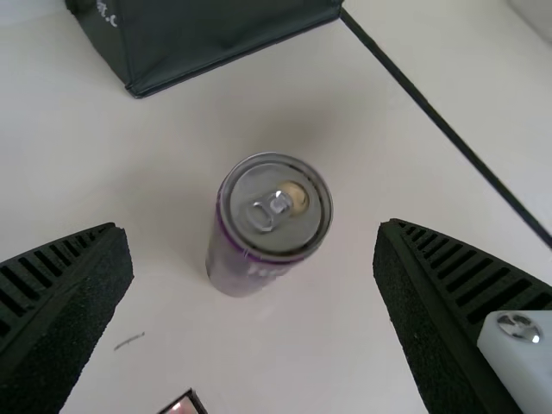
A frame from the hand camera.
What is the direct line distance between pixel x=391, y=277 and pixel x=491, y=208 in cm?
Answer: 34.6 centimetres
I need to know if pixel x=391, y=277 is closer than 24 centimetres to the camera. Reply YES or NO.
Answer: YES
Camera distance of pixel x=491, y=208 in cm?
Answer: 37.9 centimetres
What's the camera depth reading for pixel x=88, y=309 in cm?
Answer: 8.9 centimetres
